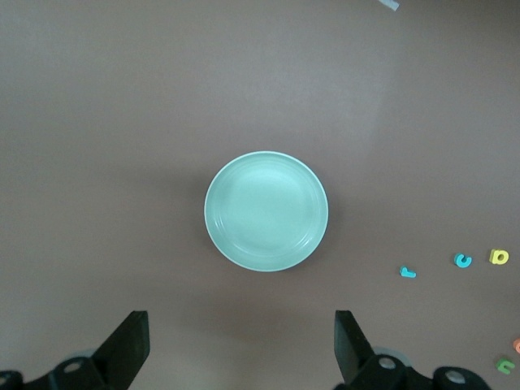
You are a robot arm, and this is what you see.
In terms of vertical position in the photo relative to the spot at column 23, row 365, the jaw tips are further up.
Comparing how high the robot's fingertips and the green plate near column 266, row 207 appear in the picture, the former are lower.
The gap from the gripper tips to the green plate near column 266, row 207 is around 361 millimeters.
